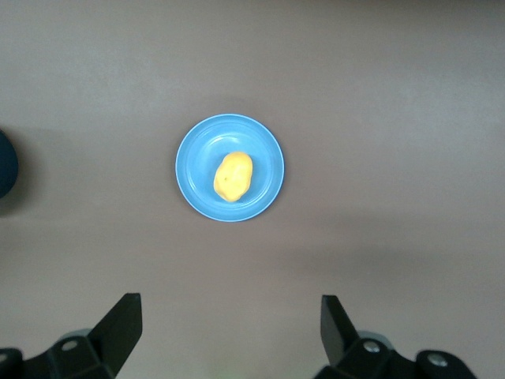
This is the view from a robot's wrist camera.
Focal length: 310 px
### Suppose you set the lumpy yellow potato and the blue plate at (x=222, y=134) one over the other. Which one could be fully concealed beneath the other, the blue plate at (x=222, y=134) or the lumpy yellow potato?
the lumpy yellow potato

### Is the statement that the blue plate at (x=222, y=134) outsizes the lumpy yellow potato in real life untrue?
no

